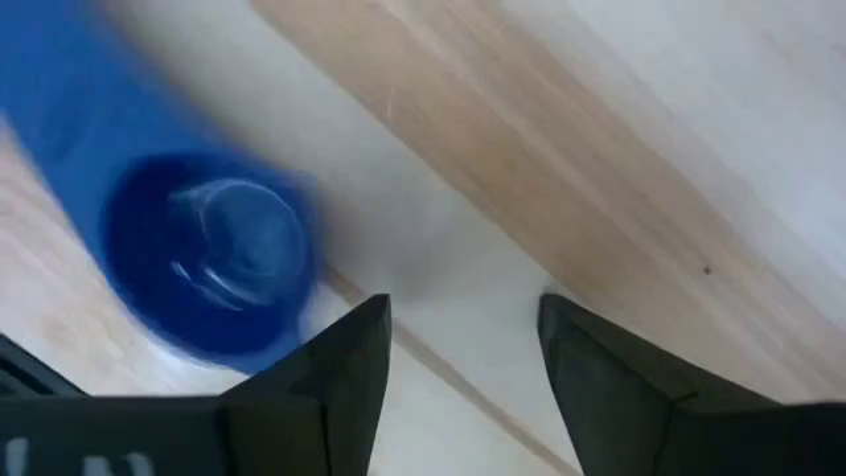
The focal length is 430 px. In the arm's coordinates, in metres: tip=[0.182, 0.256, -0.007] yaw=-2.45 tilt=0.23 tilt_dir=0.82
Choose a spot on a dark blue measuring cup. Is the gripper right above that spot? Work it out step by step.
Dark blue measuring cup: pixel (192, 218)
Spot straight below the gripper: (471, 315)
Gap right in the image ~ -0.066 m
Gap up in the image ~ 0.025 m
Image right, in the arm's axes = (cos(yaw), sin(yaw)) = (cos(-2.45), sin(-2.45)) = (-0.770, -0.638)
Image up, in the arm's axes = (-sin(yaw), cos(yaw)) = (0.638, -0.770)
Move = gap right * image right + gap up * image up = -0.066 * (-0.770, -0.638) + 0.025 * (0.638, -0.770) = (0.067, 0.023) m
Goal = tip + move = (0.182, 0.256) + (0.067, 0.023) = (0.249, 0.279) m
Length of the move = sqrt(0.067**2 + 0.023**2) = 0.071 m
Lined up (within 0.02 m)? 0.071 >= 0.02, so no
